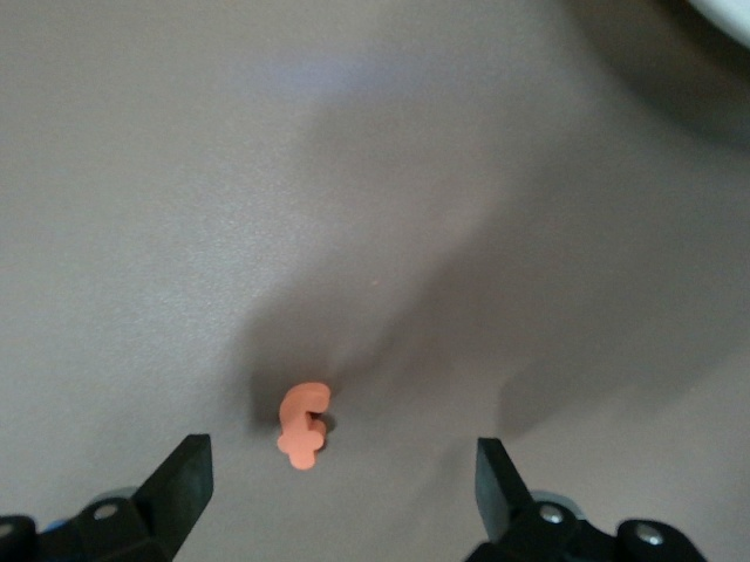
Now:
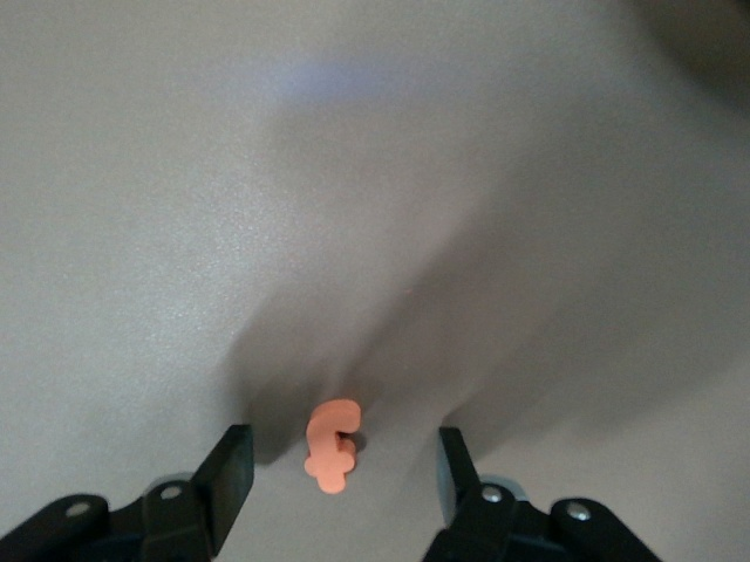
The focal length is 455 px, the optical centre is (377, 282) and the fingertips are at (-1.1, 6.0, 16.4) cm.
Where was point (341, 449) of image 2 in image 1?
[311, 429]
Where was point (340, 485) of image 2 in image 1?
[310, 462]
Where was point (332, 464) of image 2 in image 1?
[303, 442]
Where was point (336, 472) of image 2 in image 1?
[307, 450]
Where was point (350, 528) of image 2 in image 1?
[321, 504]
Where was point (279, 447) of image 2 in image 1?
[256, 426]
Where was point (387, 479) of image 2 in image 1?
[356, 458]
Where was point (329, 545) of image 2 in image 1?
[301, 519]
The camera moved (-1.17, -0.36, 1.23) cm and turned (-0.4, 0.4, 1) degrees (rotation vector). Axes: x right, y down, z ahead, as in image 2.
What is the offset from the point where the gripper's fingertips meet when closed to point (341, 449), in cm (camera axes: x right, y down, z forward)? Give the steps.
Match in image 1: (311, 429)
Lens distortion: small
Without the rotation = (311, 429) rotated by (0.4, -0.4, -1) degrees = (310, 427)
Parallax in x = 310 - 341 = -31 px
Pixels from centre = 310 - 377 = -67 px
Depth = (focal length * move right - pixels from centre * move ahead) / parallax = (455 * (-1.17) - (-67) * 1.23) / (-31) = (-532.35 - (-82.41)) / (-31) = -449.94 / (-31) = 14.5 cm
Right of the camera = (x - centre x) * depth / focal length = (341 - 377) * 14.5 / 455 = -1.1 cm
Down from the camera = (y - centre y) * depth / focal length = (449 - 282) * 14.5 / 455 = 5.3 cm
From the fingertips = (right, down, depth) - fingertips = (-1.1, 5.3, 14.5) - (-1.1, 6.0, 16.4) = (0.0, -0.7, -1.9) cm
Between the fingers? yes
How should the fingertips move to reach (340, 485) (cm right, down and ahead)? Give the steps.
Match in image 1: (310, 462)
Lens distortion: small
Without the rotation = (310, 462) rotated by (0.4, -0.4, -1) degrees = (310, 460)
Parallax in x = 310 - 340 = -30 px
Pixels from centre = 310 - 377 = -67 px
Depth = (focal length * move right - pixels from centre * move ahead) / parallax = (455 * (-1.17) - (-67) * 1.23) / (-30) = (-532.35 - (-82.41)) / (-30) = -449.94 / (-30) = 15.0 cm
Right of the camera = (x - centre x) * depth / focal length = (340 - 377) * 15.0 / 455 = -1.2 cm
Down from the camera = (y - centre y) * depth / focal length = (485 - 282) * 15.0 / 455 = 6.7 cm
From the fingertips = (right, down, depth) - fingertips = (-1.2, 6.7, 15.0) - (-1.1, 6.0, 16.4) = (-0.1, 0.7, -1.4) cm
Between the fingers? yes
